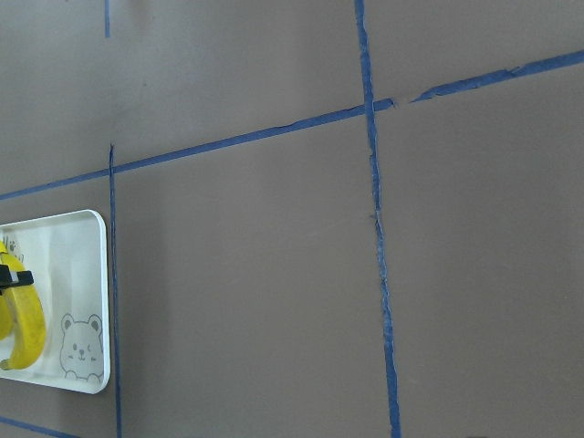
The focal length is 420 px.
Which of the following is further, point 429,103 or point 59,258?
point 59,258

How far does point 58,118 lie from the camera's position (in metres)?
0.69

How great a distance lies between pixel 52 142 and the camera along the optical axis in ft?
2.30

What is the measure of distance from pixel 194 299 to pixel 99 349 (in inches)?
7.91

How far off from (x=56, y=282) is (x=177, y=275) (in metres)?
0.27

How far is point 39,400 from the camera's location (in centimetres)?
68.7

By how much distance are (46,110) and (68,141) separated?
0.09 metres

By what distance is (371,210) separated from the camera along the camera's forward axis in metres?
0.42

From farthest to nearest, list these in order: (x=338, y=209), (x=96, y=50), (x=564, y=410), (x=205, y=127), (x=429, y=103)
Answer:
(x=96, y=50), (x=205, y=127), (x=338, y=209), (x=429, y=103), (x=564, y=410)

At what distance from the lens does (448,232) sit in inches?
15.02

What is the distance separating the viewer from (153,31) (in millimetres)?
588

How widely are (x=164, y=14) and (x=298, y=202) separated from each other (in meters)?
0.34

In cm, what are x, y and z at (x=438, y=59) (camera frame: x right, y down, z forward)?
(13.5, -14.7, 39.3)

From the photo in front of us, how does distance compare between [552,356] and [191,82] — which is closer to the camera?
[552,356]

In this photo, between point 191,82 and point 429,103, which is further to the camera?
point 191,82

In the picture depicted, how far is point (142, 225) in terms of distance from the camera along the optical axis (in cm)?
58.4

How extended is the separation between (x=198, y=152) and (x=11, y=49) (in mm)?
527

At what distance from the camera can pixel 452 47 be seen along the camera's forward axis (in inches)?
15.23

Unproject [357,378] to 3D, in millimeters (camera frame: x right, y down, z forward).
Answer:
(64, 160, 419)

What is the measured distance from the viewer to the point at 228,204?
0.51 meters

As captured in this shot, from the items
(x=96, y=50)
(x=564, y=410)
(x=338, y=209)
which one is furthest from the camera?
(x=96, y=50)

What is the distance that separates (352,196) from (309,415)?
234 mm

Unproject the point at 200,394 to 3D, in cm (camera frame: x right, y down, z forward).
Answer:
(-11.4, 21.8, 51.9)
